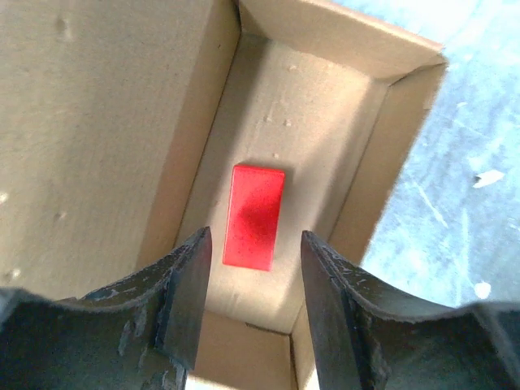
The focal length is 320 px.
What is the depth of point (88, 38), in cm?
9.6
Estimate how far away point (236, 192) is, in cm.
17.3
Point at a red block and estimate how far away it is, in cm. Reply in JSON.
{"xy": [254, 215], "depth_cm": 17.6}
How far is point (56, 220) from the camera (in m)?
0.110
